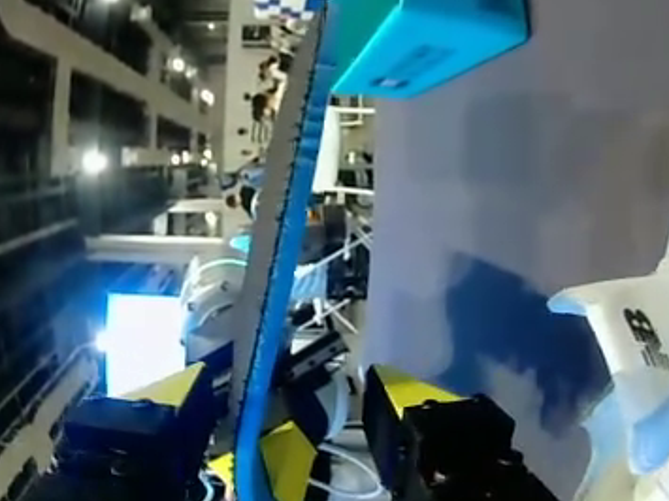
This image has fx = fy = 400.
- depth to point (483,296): 45.1 centimeters
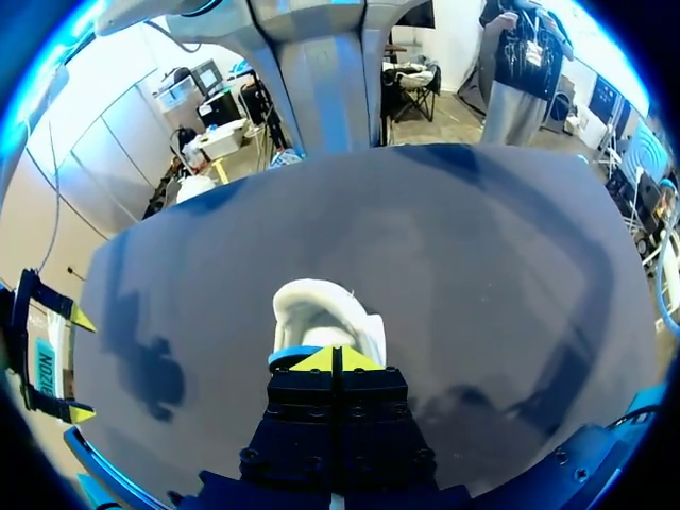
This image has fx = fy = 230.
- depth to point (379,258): 26.3 centimeters
